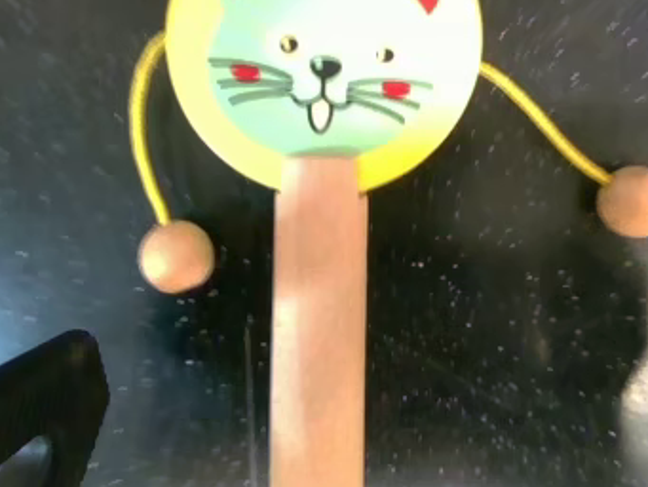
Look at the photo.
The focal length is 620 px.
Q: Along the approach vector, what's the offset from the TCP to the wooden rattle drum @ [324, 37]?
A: 1.0 centimetres forward.
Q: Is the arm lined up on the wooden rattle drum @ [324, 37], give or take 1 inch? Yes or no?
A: No
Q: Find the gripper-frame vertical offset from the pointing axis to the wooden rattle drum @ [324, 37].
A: 4.8 centimetres up.
